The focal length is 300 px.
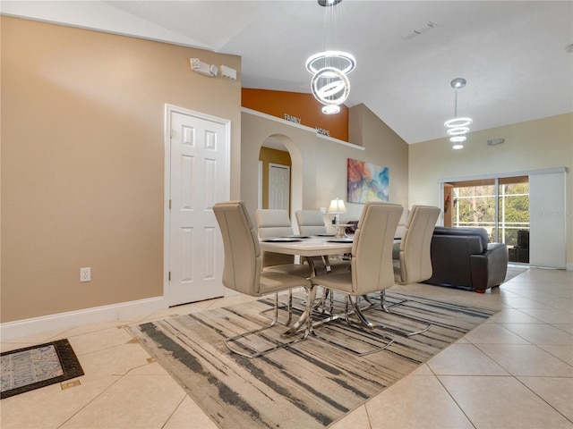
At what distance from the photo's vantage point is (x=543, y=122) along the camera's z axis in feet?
20.1

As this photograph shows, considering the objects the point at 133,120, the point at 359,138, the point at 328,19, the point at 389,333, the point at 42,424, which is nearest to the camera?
the point at 42,424

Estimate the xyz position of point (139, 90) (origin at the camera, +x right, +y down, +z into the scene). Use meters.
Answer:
(-1.45, -1.22, 2.92)

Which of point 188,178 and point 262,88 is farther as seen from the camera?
point 262,88

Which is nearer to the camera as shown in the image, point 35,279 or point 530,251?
point 35,279

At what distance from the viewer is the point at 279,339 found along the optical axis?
2277 mm

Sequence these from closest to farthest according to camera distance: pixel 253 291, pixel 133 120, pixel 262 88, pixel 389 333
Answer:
pixel 253 291 → pixel 389 333 → pixel 133 120 → pixel 262 88

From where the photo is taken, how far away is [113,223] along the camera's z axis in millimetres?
2756

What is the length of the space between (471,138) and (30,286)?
8369mm

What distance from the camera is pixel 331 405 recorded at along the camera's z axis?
4.81ft

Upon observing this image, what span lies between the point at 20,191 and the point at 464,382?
335 cm

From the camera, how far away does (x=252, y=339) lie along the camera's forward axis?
227 centimetres

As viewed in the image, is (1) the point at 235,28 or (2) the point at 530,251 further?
(2) the point at 530,251

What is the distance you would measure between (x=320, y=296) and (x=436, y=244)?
1.73 m

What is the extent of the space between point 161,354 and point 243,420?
36.7 inches

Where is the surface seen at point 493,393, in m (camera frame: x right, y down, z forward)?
(1.10, 0.95, 1.57)

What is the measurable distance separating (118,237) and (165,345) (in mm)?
1185

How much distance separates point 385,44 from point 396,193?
14.1 feet

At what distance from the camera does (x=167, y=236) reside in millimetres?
3094

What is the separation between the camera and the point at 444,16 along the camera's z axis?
385 cm

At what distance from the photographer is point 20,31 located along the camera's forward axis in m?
2.35

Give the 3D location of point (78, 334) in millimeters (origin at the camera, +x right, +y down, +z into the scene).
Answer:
(-1657, 959, 2367)

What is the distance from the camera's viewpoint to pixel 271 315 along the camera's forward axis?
286cm
